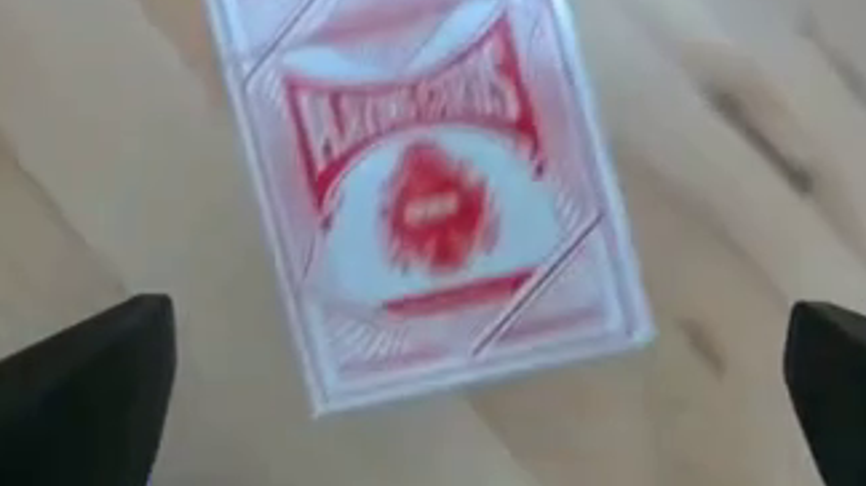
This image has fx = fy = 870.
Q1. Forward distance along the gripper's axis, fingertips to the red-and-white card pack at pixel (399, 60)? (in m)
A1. That'd be 0.083 m.

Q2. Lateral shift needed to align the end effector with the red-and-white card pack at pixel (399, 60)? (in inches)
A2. 0.5 in left to line up with the red-and-white card pack at pixel (399, 60).

